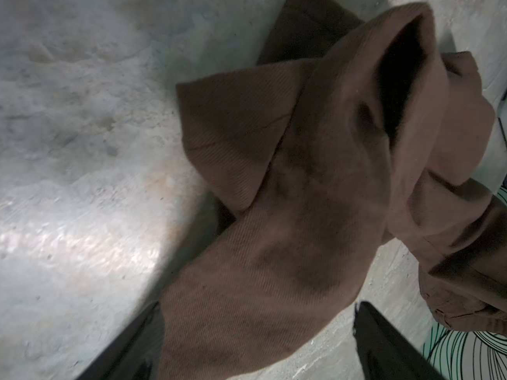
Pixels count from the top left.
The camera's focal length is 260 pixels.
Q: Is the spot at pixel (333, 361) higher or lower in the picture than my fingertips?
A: lower
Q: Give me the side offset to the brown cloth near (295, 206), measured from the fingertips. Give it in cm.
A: right 2.0
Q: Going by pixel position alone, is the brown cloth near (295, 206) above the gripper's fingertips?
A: yes
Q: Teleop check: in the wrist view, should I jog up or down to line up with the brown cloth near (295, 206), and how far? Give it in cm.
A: up 0.7
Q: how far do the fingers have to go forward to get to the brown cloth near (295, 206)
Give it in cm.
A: 5.3
